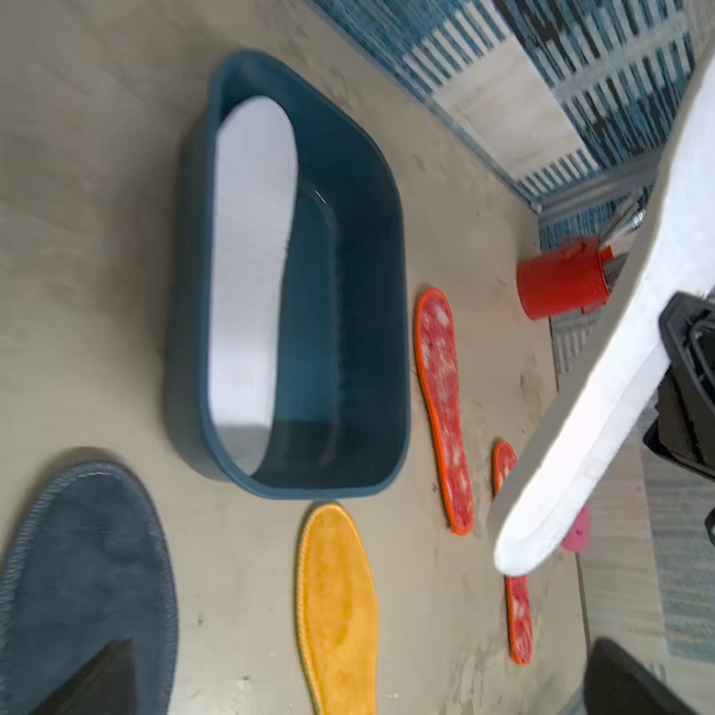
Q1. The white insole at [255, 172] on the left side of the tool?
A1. Yes

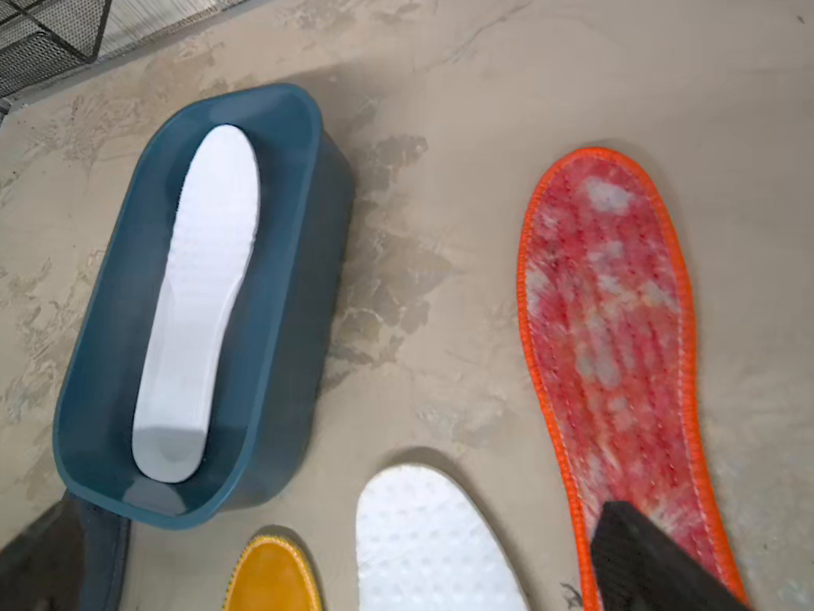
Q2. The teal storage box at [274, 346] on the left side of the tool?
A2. Yes

